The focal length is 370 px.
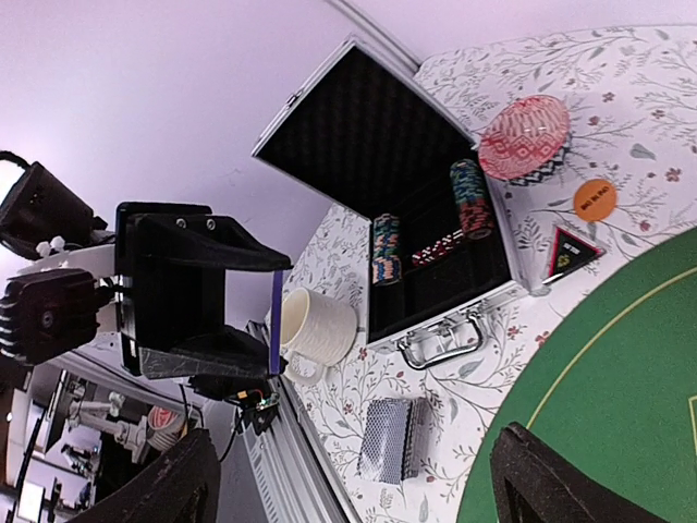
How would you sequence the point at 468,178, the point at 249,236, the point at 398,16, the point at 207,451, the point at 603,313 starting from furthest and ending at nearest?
the point at 398,16 → the point at 468,178 → the point at 603,313 → the point at 249,236 → the point at 207,451

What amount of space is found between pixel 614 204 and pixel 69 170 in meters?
0.886

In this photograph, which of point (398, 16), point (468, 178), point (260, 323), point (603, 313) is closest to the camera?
point (603, 313)

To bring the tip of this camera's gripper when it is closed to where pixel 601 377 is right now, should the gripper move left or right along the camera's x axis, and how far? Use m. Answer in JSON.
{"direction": "right", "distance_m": 0.199}

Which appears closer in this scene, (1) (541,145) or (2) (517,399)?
(2) (517,399)

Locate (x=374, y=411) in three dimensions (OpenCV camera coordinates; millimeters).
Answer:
(26, 169, 389)

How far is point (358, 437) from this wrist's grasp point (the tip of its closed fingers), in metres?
0.369

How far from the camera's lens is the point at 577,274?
299 millimetres

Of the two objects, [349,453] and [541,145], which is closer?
[541,145]

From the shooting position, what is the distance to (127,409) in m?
1.168

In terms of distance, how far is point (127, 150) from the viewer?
634mm

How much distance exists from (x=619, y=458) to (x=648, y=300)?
0.413ft

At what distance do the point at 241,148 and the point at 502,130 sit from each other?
0.530 meters

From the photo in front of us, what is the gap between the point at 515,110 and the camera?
1.263 feet

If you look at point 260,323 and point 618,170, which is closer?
point 618,170

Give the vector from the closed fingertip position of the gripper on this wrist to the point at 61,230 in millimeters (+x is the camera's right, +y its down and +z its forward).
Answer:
(-190, -71, 98)

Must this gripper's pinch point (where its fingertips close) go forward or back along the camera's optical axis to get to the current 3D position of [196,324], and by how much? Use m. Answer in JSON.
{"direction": "forward", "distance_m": 0.111}

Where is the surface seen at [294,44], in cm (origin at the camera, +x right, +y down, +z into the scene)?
(-11.9, -45.9, 69.7)

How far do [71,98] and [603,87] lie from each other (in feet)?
2.928

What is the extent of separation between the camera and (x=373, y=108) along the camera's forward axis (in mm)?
414

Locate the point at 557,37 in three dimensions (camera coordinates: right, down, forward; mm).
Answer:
(316, -339, 438)

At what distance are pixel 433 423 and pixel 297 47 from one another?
2.432ft

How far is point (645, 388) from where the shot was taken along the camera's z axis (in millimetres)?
205

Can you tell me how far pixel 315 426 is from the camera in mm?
497

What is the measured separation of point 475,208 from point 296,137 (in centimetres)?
23.2

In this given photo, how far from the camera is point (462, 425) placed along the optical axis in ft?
1.064

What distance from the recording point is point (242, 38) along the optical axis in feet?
2.139
